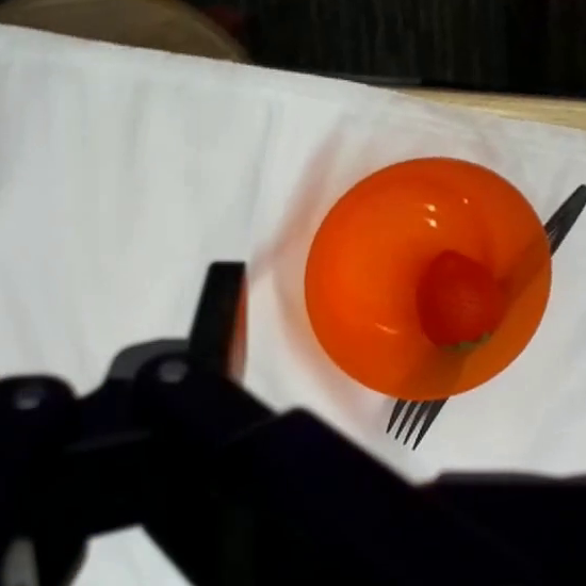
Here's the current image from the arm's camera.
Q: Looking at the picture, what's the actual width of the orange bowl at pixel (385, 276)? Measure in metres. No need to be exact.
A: 0.12 metres.
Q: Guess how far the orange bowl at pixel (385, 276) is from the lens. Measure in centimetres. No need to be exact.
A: 40 centimetres.
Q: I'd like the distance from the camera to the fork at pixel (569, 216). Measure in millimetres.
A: 417 millimetres.
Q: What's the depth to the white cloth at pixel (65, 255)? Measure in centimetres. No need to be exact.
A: 39 centimetres.
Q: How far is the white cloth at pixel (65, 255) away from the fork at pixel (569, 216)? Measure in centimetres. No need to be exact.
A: 26 centimetres.
